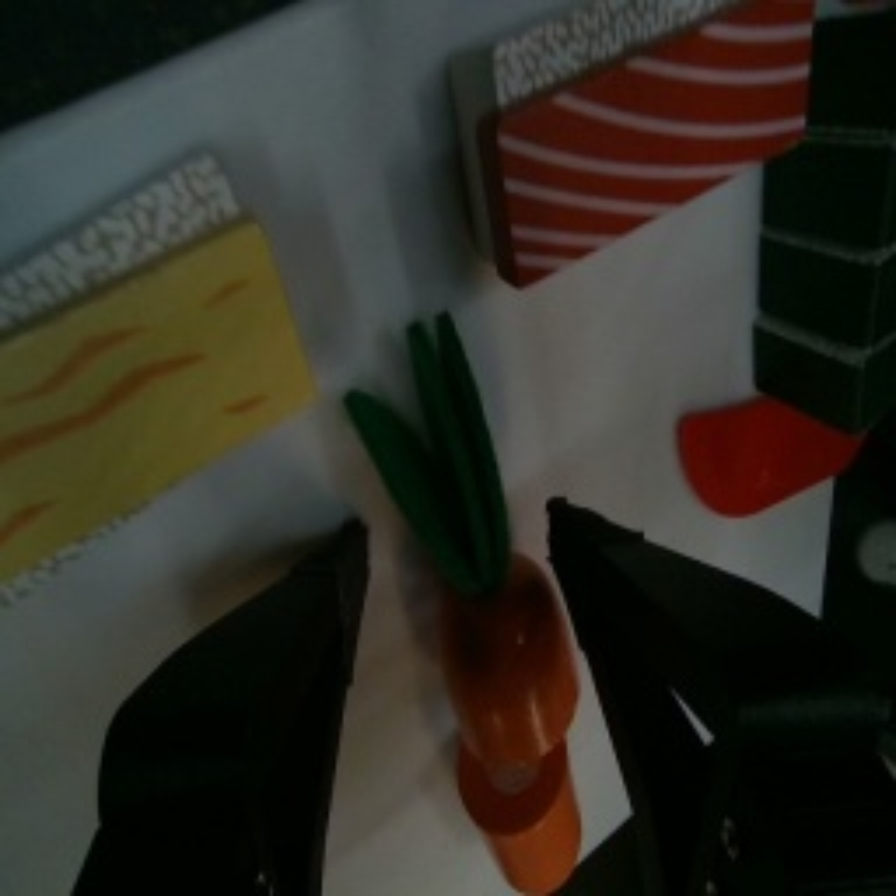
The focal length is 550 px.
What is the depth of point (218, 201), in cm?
8.6
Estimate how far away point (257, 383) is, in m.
0.089
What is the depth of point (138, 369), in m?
0.081
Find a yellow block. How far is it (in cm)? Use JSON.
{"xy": [106, 404], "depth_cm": 8.1}
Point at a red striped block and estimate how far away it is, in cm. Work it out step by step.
Position in the image: (575, 169)
Edge pixels: (493, 209), (809, 51)
Apparent span = sqrt((809 - 493)^2 + (209 - 51)^2) = 353 px
Physical span: about 6.8 cm
Depth = focal length * physical span / apparent span = 550 * 6.8 / 353 = 10.6 cm
